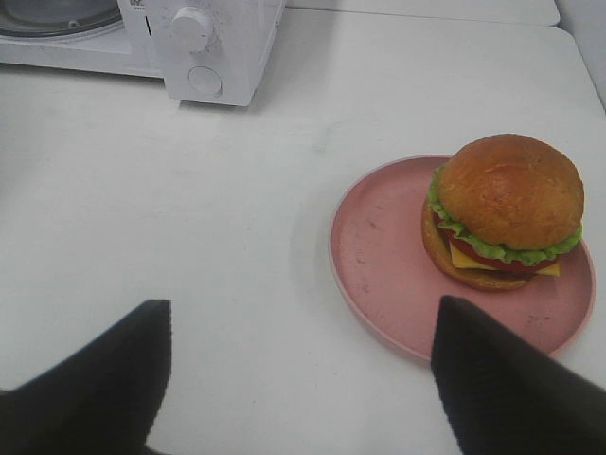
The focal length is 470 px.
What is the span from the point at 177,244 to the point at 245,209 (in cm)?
7.0

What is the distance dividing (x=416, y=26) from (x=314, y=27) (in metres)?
0.137

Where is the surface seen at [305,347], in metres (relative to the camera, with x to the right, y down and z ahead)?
(0.002, 0.107, 0.368)

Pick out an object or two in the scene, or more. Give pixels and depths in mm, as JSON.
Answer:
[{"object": "burger", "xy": [507, 211], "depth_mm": 339}, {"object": "pink plate", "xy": [388, 275], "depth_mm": 402}]

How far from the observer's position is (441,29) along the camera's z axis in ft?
2.106

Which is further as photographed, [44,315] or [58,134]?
[58,134]

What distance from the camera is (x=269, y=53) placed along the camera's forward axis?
58.2 cm

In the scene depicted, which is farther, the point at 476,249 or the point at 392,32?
the point at 392,32

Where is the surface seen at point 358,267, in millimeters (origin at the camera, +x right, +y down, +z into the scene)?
(47, 50, 406)

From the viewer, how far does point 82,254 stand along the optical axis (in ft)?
1.375

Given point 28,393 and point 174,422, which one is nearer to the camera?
point 28,393

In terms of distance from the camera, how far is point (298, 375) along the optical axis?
1.163 ft

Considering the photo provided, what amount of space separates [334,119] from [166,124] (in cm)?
18.6

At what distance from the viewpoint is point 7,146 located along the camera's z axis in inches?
19.68

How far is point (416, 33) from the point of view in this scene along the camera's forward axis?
63.4cm

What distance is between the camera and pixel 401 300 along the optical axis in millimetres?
388

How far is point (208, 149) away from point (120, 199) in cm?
10.2

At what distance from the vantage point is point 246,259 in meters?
0.416
